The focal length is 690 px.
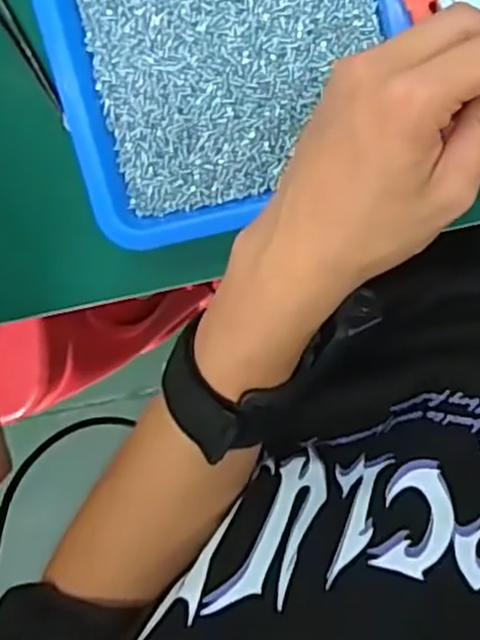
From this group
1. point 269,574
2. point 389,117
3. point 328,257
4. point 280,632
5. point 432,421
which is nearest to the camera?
point 389,117

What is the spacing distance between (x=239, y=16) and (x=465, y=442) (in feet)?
0.75

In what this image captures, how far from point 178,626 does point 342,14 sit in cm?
26.5

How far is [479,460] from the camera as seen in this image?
0.32 metres

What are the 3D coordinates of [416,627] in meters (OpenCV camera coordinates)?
(0.063, 0.101, 0.263)

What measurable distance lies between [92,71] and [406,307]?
0.21 metres

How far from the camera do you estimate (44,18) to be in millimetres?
332

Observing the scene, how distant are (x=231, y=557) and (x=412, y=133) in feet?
0.62

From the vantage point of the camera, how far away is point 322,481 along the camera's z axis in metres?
0.34

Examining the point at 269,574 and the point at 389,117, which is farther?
the point at 269,574

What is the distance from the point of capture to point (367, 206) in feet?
0.77

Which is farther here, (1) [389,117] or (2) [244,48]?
(2) [244,48]

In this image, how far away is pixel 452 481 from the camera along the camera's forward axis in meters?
0.31

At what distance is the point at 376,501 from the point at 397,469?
2.0 cm

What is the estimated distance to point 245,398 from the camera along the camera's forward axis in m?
0.29

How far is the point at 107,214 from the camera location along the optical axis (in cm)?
36.0

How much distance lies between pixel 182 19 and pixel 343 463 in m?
0.23

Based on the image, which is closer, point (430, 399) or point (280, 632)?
point (280, 632)

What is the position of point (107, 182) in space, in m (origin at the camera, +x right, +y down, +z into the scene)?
(-0.065, -0.071, 0.358)

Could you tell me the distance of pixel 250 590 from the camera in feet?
0.99

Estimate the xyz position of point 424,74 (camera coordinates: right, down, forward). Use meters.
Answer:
(0.061, -0.080, 0.213)

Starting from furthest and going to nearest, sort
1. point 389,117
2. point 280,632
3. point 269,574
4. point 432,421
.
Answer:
point 432,421
point 269,574
point 280,632
point 389,117

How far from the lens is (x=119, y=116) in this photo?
0.35 metres
